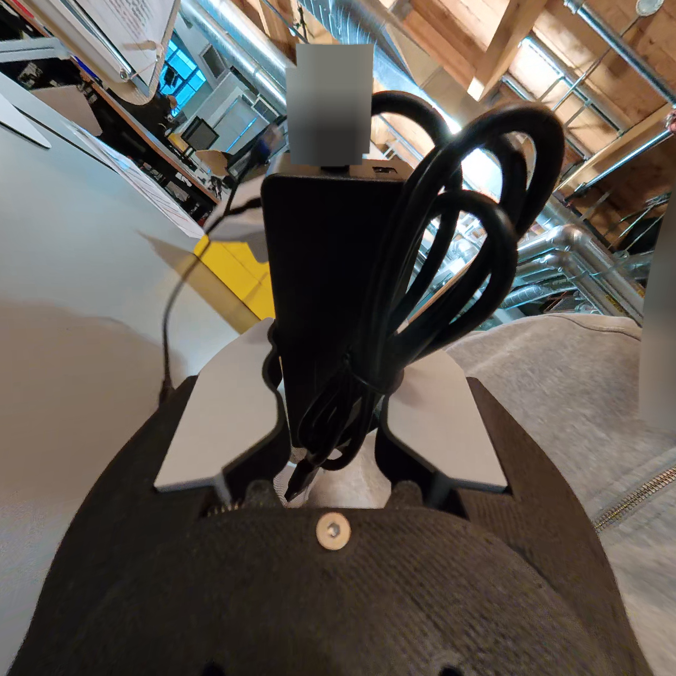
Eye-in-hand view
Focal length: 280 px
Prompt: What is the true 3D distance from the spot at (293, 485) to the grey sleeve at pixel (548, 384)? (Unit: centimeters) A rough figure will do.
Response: The estimated distance from the grey sleeve at pixel (548, 384) to the spot at (293, 485) is 27 centimeters.

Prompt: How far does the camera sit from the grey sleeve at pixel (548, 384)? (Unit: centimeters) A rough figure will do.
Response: The camera sees the grey sleeve at pixel (548, 384) at a depth of 28 centimeters.

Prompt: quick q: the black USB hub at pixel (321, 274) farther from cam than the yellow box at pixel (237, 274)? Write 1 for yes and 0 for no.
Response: 0

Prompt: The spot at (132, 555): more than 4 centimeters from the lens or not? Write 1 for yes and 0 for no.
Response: 1

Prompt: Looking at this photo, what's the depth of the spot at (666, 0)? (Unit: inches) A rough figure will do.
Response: The spot at (666, 0) is at a depth of 66 inches.

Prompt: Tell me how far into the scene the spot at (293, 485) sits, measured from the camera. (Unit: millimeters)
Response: Relative to the camera, the spot at (293, 485) sits at a depth of 134 millimeters.

